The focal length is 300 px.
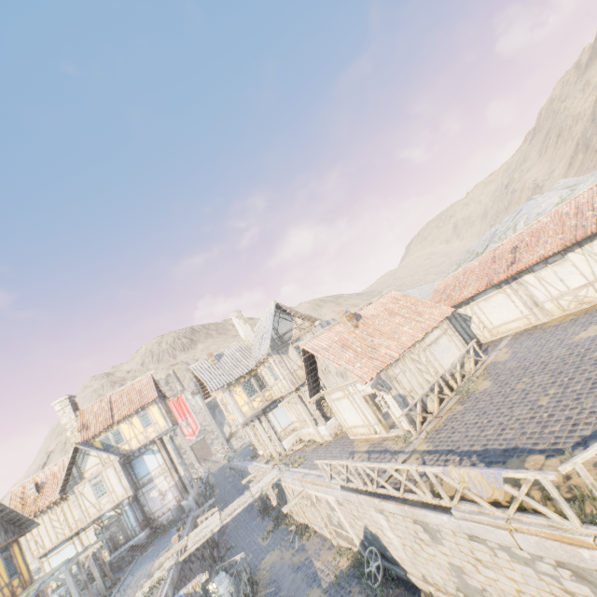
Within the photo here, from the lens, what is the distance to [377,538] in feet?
37.5

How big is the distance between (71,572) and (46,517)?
1093 centimetres

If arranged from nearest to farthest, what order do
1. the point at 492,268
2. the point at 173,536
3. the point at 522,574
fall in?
the point at 522,574, the point at 492,268, the point at 173,536

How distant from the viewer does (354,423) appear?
53.9ft

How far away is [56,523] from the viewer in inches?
963

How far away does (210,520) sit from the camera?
18.4 m

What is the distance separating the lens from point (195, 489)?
90.4 feet

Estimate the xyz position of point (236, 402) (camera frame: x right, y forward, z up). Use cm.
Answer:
(-475, 2286, -797)

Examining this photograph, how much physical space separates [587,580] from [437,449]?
5.37 m

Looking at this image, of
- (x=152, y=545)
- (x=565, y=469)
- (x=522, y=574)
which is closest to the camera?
(x=565, y=469)

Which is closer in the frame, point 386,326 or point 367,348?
point 367,348

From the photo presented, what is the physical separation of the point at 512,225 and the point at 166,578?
36.2 metres

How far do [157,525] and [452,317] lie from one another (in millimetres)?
28967

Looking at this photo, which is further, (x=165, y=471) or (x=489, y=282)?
(x=165, y=471)

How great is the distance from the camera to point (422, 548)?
30.0 ft

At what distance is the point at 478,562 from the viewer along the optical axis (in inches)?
289

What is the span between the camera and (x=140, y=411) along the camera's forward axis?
27.5 meters

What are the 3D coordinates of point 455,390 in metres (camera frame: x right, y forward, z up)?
(7.29, 13.85, -4.26)

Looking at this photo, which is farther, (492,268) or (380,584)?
(492,268)

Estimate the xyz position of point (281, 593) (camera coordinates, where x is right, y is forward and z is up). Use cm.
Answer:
(-82, 1420, -1404)

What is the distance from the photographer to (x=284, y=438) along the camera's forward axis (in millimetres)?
23500

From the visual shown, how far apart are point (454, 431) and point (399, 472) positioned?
2.54 meters

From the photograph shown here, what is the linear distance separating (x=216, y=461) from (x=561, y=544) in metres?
48.9
